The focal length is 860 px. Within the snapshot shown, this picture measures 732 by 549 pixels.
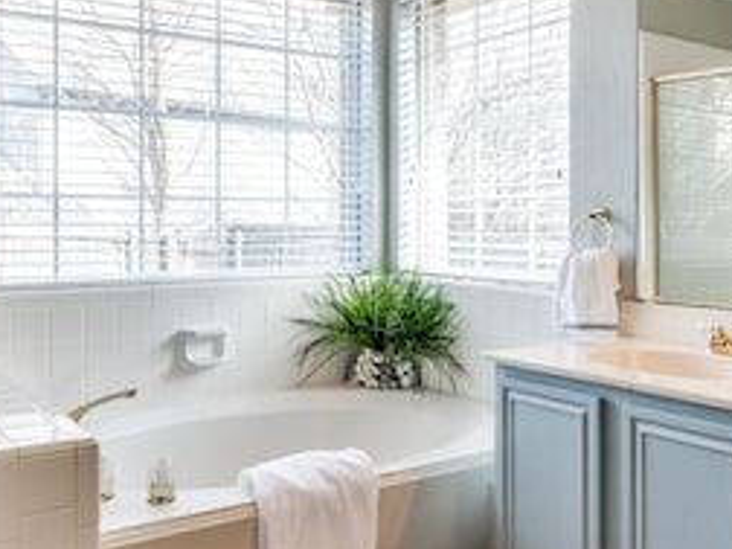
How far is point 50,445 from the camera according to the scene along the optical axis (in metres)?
1.80

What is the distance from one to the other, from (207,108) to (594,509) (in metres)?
2.02

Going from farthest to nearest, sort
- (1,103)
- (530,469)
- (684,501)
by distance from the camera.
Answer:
(1,103)
(530,469)
(684,501)

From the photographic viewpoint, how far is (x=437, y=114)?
341 cm

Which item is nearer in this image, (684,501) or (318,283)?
(684,501)

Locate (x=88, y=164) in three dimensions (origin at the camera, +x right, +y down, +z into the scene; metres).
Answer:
(-0.96, -0.38, 2.99)

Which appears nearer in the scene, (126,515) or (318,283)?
(126,515)

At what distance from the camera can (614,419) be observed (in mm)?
2027

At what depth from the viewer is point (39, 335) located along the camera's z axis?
113 inches

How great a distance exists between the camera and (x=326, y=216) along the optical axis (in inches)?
139

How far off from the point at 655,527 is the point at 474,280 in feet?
4.66

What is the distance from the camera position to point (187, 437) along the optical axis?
9.92ft

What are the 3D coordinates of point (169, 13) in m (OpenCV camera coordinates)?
(-0.71, -0.96, 3.13)

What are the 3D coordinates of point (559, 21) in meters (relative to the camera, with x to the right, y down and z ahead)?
(0.66, -0.86, 2.88)

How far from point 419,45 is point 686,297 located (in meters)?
1.59

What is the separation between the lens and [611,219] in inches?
105

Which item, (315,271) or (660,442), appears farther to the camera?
(315,271)

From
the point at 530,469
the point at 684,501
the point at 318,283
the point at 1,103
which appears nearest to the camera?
the point at 684,501

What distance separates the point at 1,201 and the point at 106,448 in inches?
34.5

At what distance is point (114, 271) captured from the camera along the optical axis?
10.0ft

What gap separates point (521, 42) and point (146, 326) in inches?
66.2

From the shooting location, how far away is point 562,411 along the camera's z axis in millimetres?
2144

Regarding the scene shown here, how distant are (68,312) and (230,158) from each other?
2.74 ft
